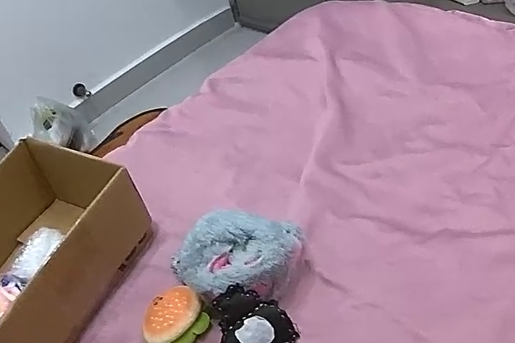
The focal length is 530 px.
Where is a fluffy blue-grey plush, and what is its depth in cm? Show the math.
Location: (230, 246)
Endpoints: (182, 245), (289, 270)
Span in pixels = sqrt((289 - 182)^2 + (270 - 245)^2) = 110 px
Actual span ≈ 8.4 cm
Distance from the camera = focal length * actual span / span in pixels = 530 * 8.4 / 110 = 40.5 cm
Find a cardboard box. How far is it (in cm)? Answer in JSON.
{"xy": [72, 192], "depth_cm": 55.0}
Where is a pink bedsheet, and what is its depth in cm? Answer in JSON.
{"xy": [504, 208], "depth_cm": 40.9}
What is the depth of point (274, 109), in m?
0.600
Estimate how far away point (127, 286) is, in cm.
48.2
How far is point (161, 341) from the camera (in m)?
0.407
